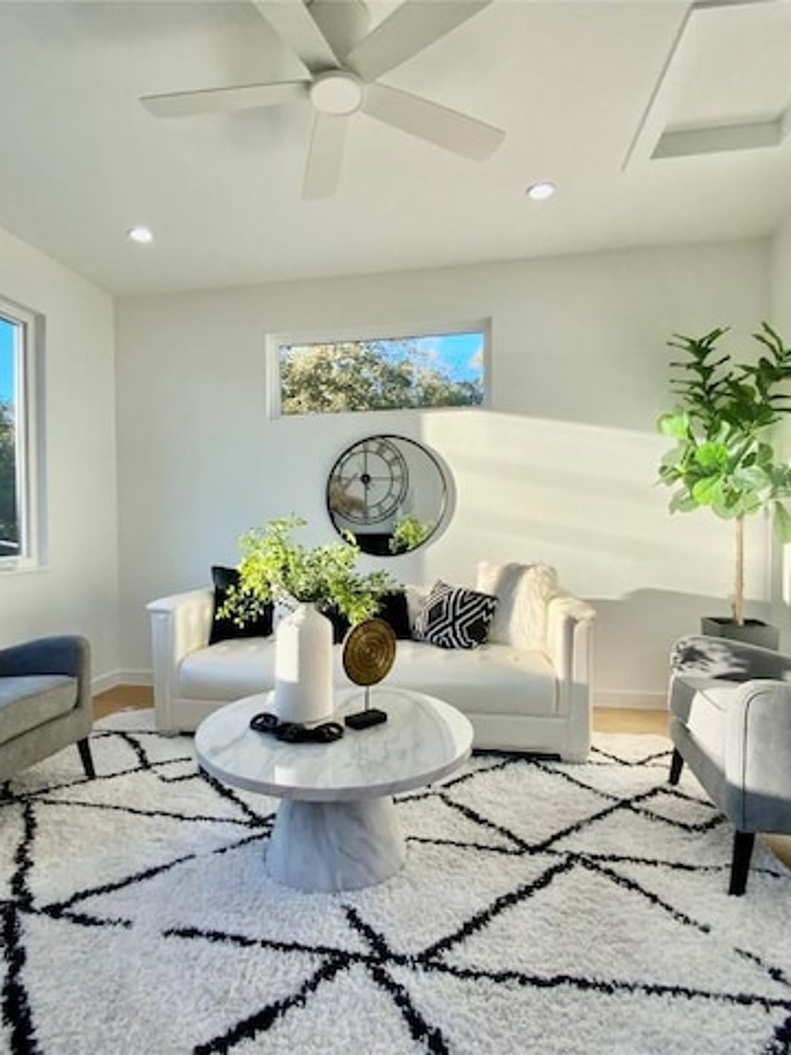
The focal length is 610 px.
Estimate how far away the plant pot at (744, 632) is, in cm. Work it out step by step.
Endpoints: (700, 621), (780, 638)
True size ~ 38.8 cm
Size in pixels = sqrt((780 - 700)**2 + (638 - 621)**2) = 82 px
Depth = focal length * true size / size in pixels = 610 * 38.8 / 82 = 288.6 cm
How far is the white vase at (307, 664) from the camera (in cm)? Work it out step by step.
Endpoints: (303, 602), (303, 725)
True size ~ 38.9 cm
Size in pixels = 725 - 602 = 123 px
Depth = focal length * true size / size in pixels = 610 * 38.9 / 123 = 192.9 cm
